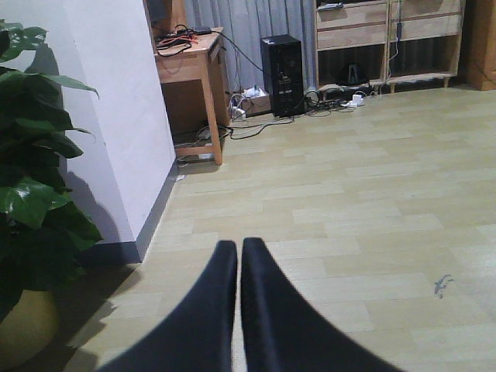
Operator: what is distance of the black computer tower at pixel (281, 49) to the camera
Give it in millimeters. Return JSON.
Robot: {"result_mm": 2942}
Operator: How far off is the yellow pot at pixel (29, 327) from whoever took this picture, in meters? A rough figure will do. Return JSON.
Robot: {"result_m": 1.21}
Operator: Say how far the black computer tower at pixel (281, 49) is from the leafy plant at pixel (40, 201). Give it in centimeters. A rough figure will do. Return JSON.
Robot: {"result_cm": 243}
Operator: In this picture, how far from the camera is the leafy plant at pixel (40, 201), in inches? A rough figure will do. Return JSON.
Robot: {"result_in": 34}
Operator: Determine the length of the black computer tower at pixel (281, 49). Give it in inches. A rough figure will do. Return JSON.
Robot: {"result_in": 27}
